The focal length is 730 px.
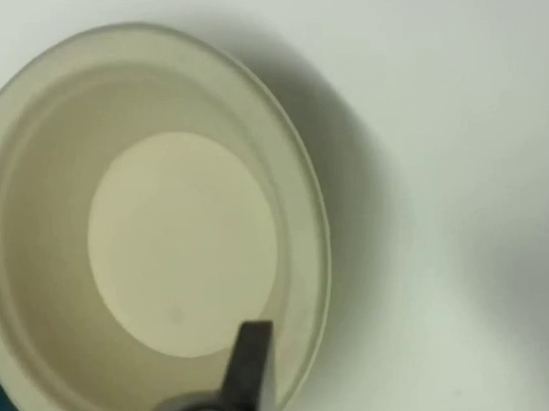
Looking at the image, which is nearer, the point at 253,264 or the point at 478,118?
the point at 478,118

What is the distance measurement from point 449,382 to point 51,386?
5.83 inches

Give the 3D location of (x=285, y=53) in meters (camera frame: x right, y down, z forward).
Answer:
(0.004, -0.054, 0.266)

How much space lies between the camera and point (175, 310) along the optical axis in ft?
0.948

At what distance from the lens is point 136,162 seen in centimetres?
29.4

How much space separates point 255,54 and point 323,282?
9.5cm

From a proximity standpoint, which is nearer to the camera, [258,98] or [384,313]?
[258,98]

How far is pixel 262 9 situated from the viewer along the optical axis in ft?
0.885

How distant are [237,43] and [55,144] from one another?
79 millimetres

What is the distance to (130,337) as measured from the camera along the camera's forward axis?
0.299 m

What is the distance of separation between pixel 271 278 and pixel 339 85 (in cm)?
7.4

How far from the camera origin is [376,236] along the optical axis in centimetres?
25.3

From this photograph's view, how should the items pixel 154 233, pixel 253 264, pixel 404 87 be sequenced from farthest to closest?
pixel 154 233, pixel 253 264, pixel 404 87

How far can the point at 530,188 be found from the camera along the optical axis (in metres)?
0.228

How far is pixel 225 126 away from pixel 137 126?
4.3cm

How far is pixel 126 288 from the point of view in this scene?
0.982 feet

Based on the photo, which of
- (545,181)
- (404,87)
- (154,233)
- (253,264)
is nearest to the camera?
(545,181)

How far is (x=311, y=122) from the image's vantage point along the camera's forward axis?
26.2cm

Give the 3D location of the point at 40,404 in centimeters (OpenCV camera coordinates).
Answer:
(-8.8, 7.5, 27.7)

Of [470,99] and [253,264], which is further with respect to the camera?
[253,264]

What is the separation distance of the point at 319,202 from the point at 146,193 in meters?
0.095

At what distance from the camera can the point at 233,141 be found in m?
0.267

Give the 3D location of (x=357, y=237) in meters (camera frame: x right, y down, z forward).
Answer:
(0.029, 0.011, 0.256)
